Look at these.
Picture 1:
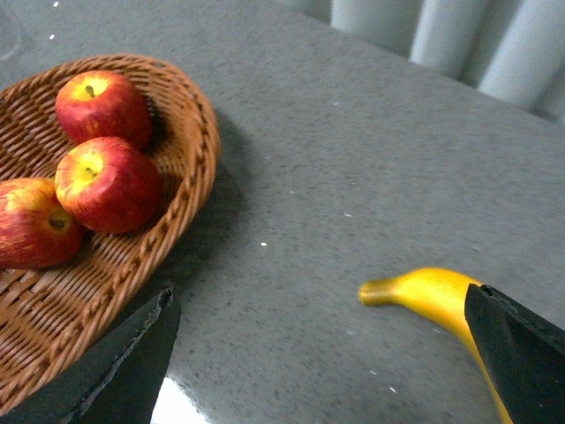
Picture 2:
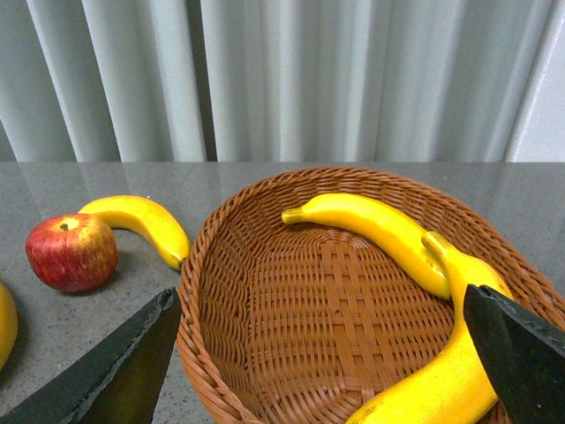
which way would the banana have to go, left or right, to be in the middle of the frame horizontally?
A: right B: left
A
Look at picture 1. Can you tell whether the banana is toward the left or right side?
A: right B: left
A
